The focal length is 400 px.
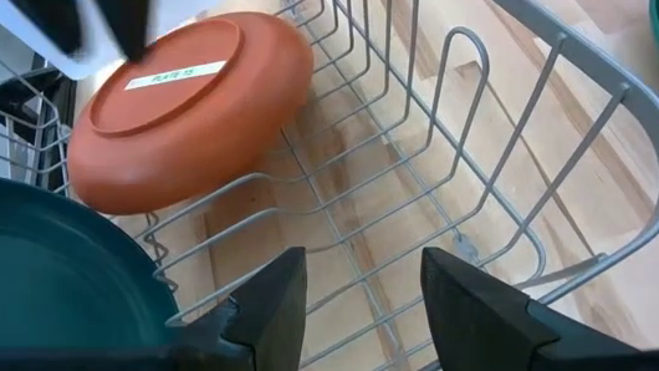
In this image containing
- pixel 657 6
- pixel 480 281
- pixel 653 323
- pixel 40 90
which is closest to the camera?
pixel 480 281

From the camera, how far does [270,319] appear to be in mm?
65

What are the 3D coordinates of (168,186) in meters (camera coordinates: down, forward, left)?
(0.000, 0.223, 0.089)

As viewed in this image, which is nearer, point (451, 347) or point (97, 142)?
point (451, 347)

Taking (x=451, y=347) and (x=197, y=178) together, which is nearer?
(x=451, y=347)

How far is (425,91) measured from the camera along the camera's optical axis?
28.8cm

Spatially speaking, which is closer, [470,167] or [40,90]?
[470,167]

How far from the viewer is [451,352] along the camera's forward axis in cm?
8.5

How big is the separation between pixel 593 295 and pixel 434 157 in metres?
0.118

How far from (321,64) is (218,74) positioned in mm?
115

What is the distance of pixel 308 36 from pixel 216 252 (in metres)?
0.188

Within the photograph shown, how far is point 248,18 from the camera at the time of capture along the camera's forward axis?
255 mm

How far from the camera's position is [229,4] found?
14.59 inches

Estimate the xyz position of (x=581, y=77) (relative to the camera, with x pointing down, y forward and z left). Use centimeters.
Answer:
(-7.1, 26.4, -16.5)

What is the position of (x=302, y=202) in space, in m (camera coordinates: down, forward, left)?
(0.011, 0.273, 0.018)

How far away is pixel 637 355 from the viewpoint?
0.041 metres

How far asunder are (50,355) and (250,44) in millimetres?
226

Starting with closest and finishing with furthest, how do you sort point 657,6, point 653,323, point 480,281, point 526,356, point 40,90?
1. point 526,356
2. point 480,281
3. point 653,323
4. point 657,6
5. point 40,90

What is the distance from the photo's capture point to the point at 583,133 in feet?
0.813

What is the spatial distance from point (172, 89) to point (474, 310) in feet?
0.689

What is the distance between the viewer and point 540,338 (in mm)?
60

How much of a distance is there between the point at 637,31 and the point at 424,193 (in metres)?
0.181

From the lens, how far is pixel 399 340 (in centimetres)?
22.3
